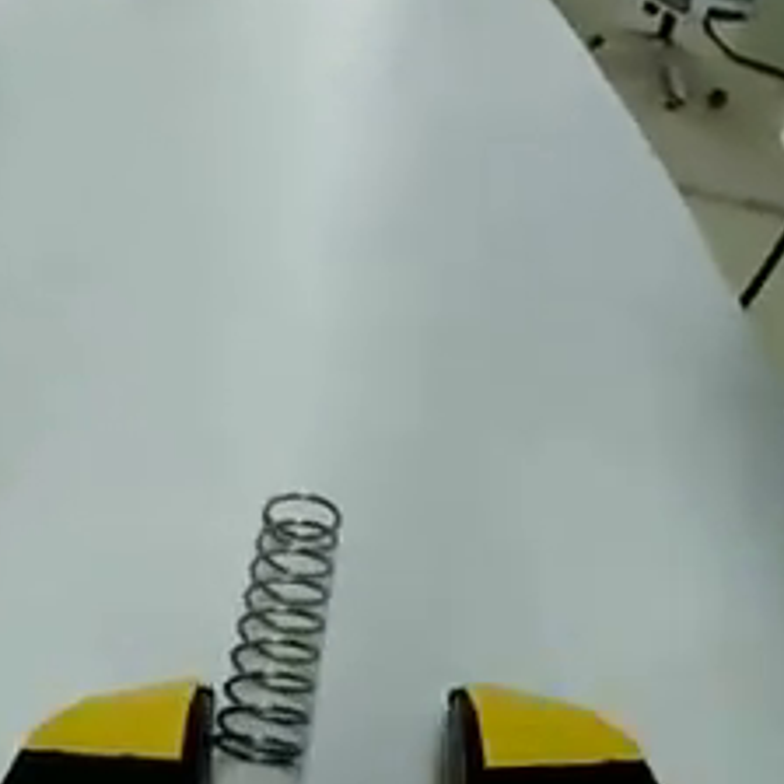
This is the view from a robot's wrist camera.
For a two-finger grasp, how wide is the spring, in cm? -> I'd estimate 1.7 cm.
